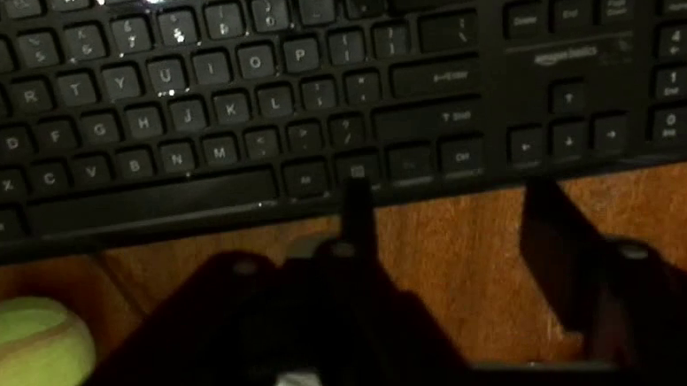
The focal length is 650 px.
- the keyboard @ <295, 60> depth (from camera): 26.5 cm
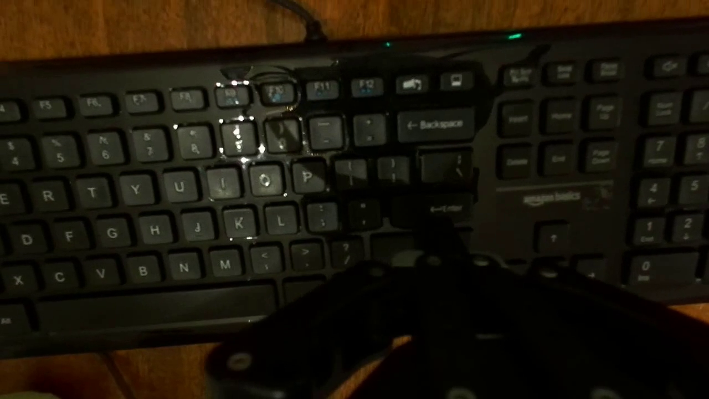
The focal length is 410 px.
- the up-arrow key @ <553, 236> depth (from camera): 19.0 cm
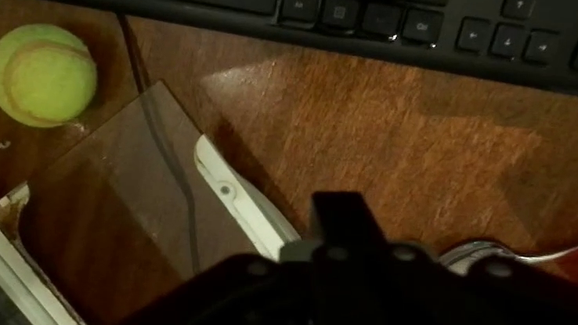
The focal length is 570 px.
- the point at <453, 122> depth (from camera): 36.9 cm
